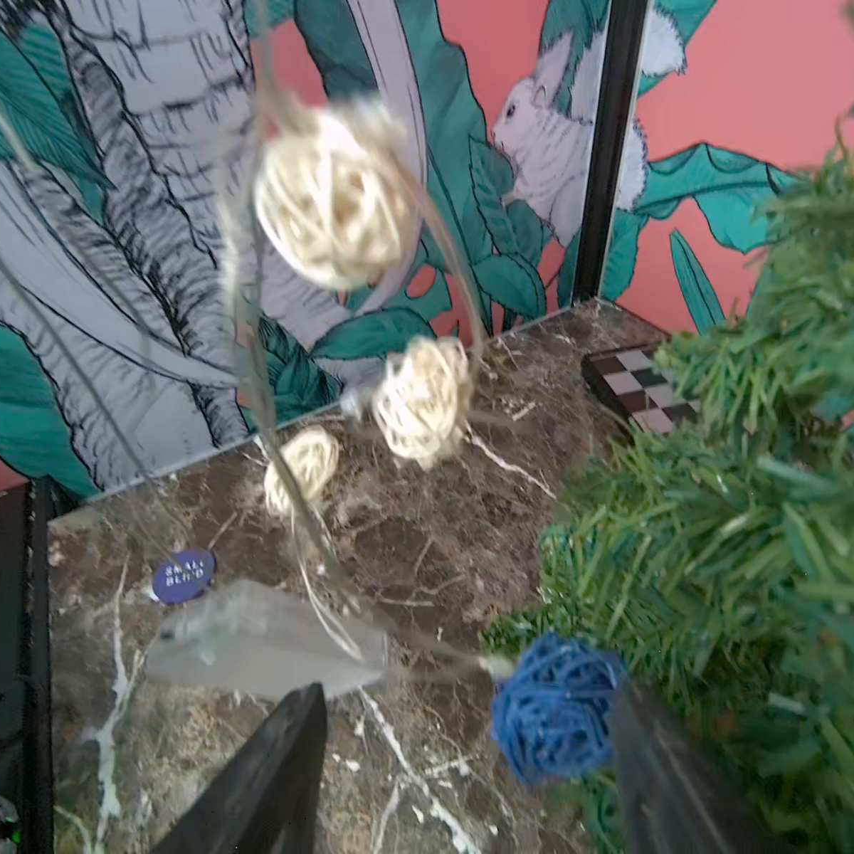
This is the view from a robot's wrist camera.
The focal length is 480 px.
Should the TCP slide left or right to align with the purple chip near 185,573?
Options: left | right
left
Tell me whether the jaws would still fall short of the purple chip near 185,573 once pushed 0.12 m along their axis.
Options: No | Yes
Yes
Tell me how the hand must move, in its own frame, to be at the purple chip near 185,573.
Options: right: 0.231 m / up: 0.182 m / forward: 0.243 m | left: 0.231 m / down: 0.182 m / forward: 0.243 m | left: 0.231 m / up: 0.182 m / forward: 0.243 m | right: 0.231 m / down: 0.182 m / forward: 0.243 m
left: 0.231 m / down: 0.182 m / forward: 0.243 m
